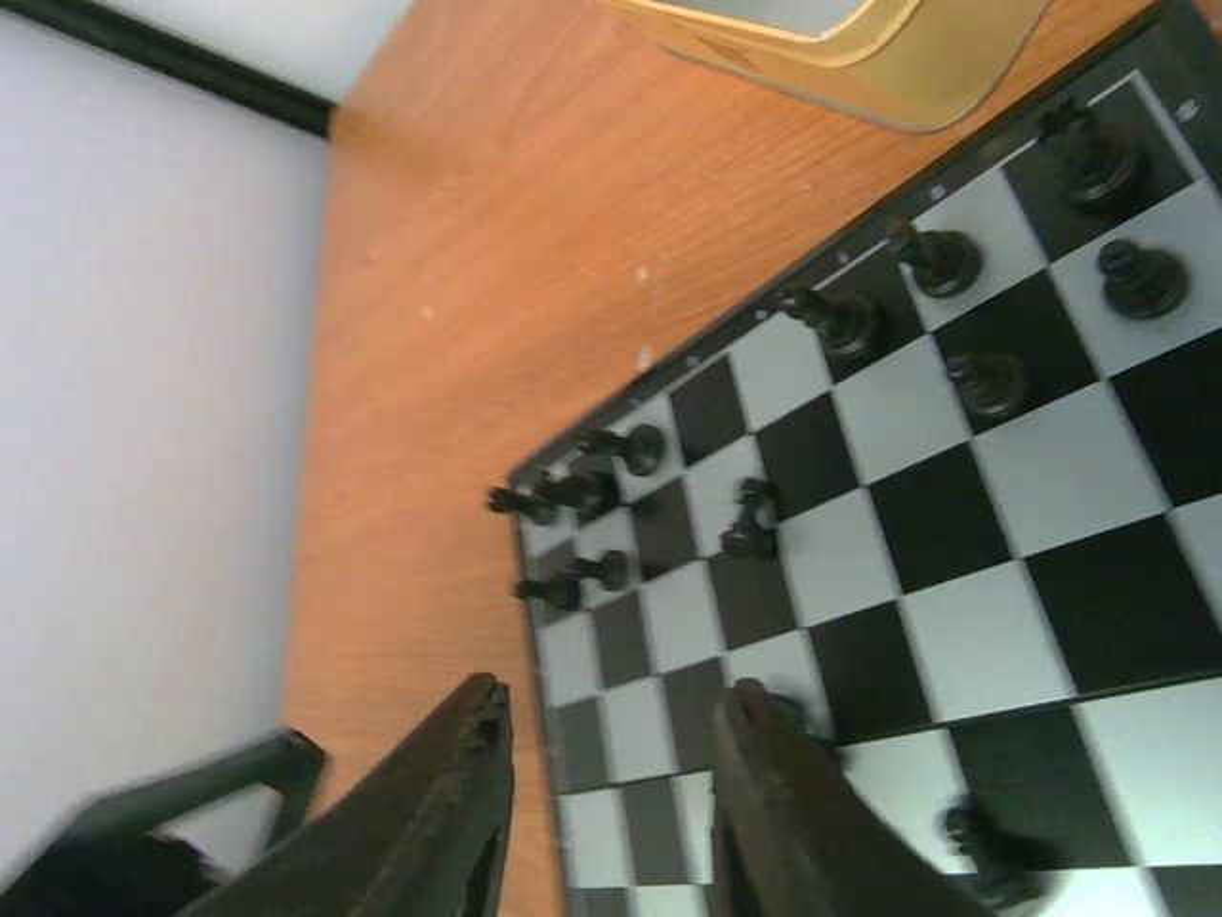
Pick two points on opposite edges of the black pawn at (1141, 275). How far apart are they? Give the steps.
Actual span ≈ 1.5 cm
Opposite edges: (1129, 318), (1150, 248)
Span in the image = √((1150 − 1129)² + (318 − 248)²) = 73 px
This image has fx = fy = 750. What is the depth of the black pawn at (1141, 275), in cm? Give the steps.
Distance from the camera = focal length × actual span / span in the image = 750 × 1.5 / 73 = 15.4 cm
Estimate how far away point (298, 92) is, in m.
0.735
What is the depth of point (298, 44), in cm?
68.0
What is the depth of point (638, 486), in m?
0.278
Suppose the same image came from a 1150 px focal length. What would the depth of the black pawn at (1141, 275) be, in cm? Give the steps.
Distance from the camera = focal length × actual span / span in the image = 1150 × 1.5 / 73 = 23.6 cm
